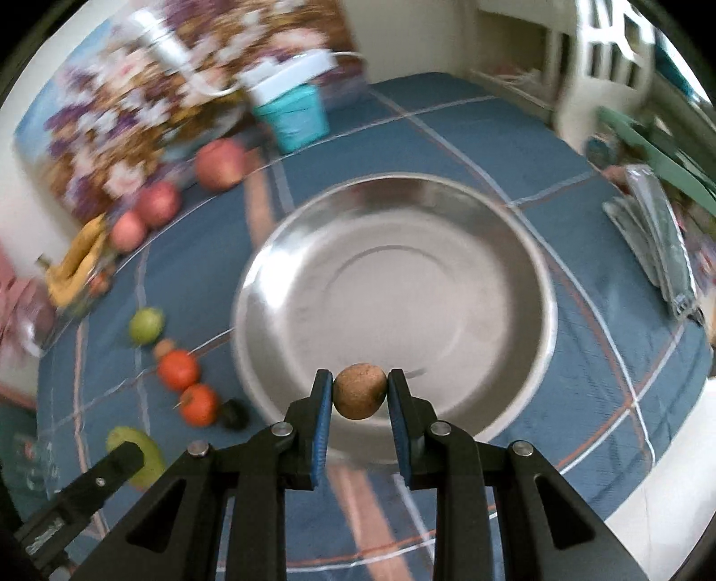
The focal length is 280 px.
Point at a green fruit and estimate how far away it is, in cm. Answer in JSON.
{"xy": [147, 321], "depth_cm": 23.0}
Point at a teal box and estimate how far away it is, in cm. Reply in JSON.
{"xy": [296, 119], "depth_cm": 29.1}
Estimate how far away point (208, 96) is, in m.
0.270
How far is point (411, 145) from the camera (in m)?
0.280
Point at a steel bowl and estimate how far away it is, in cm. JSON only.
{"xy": [414, 273], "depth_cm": 21.6}
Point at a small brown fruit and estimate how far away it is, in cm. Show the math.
Position in the image: (361, 384)
Opposite edges: (360, 363), (360, 419)
Size in the image = 419 - 363 = 56 px
Actual size ≈ 2.5 cm
Depth = focal length × actual size / size in the image = 280 × 2.5 / 56 = 12.5 cm
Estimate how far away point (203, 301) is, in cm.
25.1
